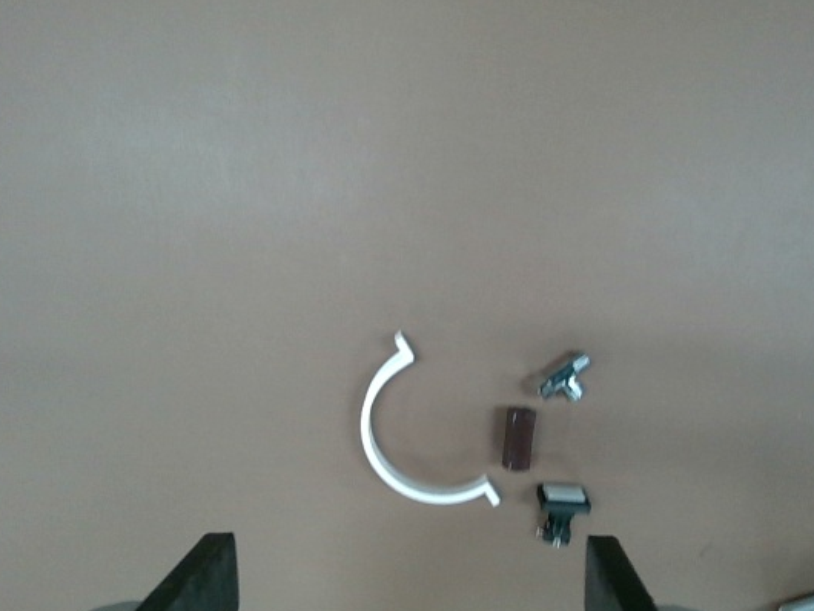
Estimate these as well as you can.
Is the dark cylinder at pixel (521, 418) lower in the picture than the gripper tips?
no

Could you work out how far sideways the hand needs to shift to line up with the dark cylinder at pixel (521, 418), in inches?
right by 3.2 in

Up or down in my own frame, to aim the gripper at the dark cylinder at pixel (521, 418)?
down

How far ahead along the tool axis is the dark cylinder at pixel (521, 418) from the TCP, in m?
0.421 m

